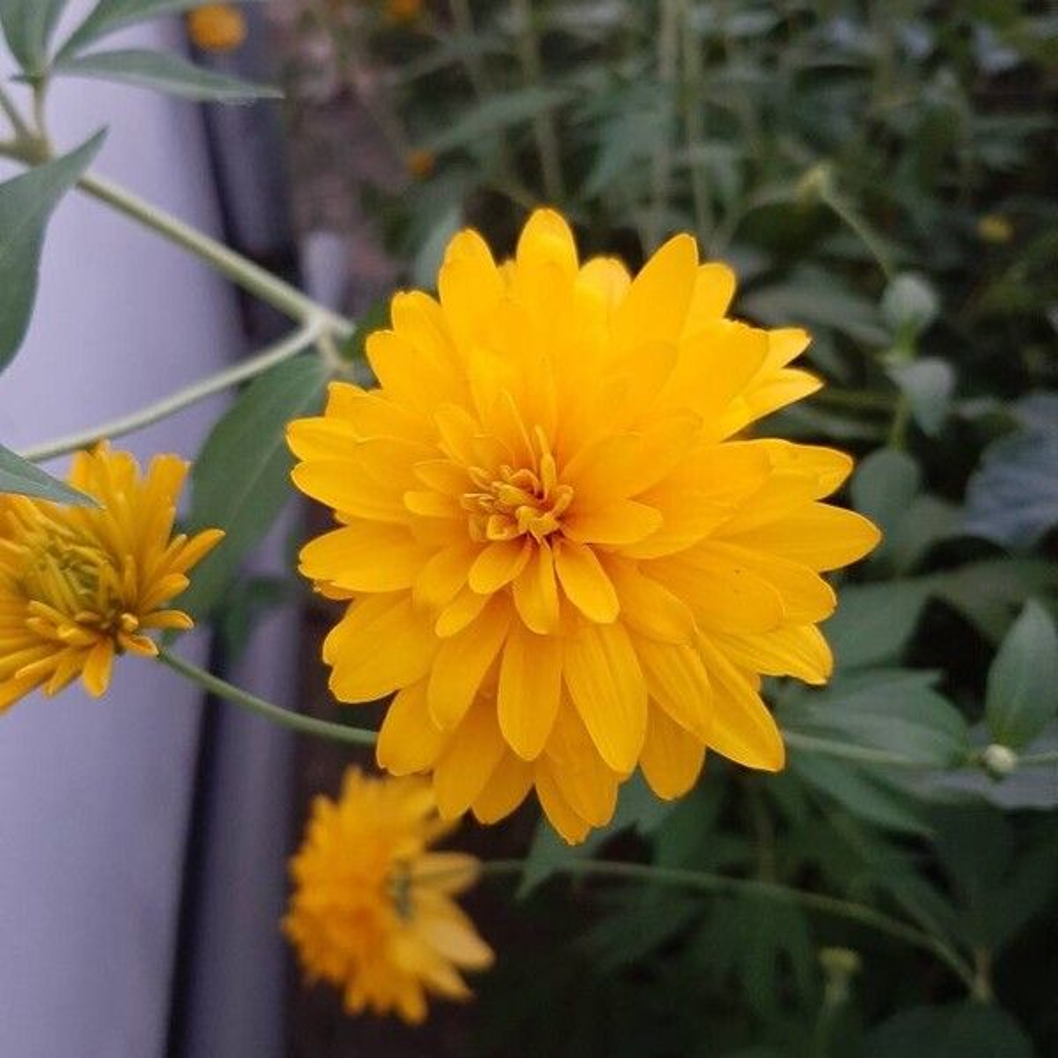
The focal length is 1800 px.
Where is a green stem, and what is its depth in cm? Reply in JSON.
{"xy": [755, 894], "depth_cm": 30.3}
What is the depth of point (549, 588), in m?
0.195
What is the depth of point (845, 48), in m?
0.379
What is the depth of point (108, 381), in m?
0.363
